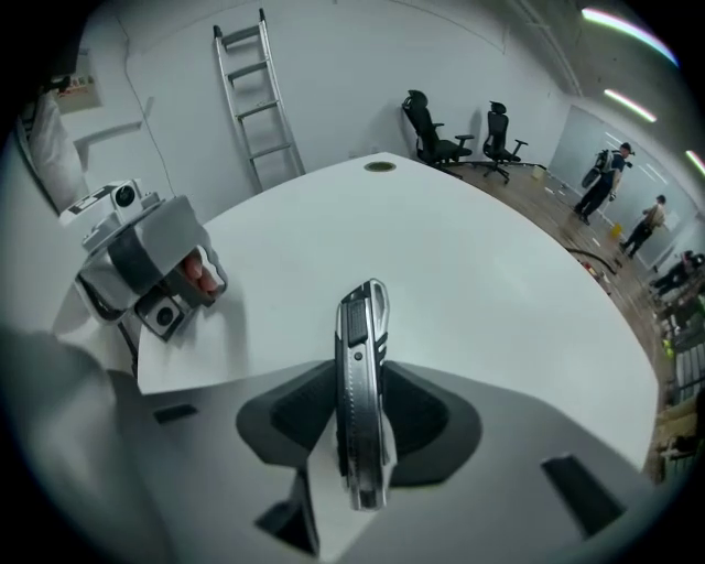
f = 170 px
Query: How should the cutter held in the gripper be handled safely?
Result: Keep the blade retracted when not cutting
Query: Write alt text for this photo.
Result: A fisheye view of a gripper holding a box cutter over a white table, with a ladder, office chairs and people in the background.
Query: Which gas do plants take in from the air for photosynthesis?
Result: Carbon dioxide
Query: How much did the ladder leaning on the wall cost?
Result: The photo doesn't show what the ladder cost, so I can't tell.
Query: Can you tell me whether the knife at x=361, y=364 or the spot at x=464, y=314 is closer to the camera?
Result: The closer one is the knife at x=361, y=364.
